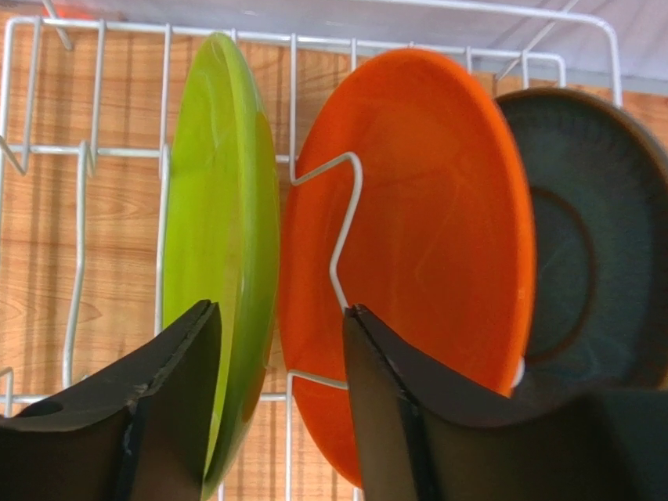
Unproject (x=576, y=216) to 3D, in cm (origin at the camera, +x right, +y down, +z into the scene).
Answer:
(8.4, -1.2, 18.5)

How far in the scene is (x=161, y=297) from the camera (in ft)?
0.718

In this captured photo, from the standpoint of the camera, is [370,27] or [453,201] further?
[370,27]

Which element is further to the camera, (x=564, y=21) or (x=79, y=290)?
(x=564, y=21)

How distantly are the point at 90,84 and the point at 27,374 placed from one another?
5.76 inches

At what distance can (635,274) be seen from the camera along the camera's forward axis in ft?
0.548

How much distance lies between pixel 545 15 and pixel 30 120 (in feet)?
0.839

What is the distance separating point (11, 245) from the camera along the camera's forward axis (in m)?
0.228

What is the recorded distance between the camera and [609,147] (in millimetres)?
173

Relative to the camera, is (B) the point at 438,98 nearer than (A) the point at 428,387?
No

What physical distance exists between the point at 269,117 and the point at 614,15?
0.575 feet

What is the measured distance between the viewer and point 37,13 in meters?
0.242

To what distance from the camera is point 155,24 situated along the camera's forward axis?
0.257 m

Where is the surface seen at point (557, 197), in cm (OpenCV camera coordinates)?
(7.9, -1.9, 19.0)

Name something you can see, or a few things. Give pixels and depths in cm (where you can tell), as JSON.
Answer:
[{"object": "dark teal-grey plate", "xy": [608, 244], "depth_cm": 17.5}, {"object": "glossy orange plate", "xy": [425, 221], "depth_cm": 16.1}, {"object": "lime green round plate", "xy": [225, 174]}]

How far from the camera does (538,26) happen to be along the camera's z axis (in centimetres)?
26.3

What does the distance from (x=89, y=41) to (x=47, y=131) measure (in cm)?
5.2

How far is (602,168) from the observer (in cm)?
17.6
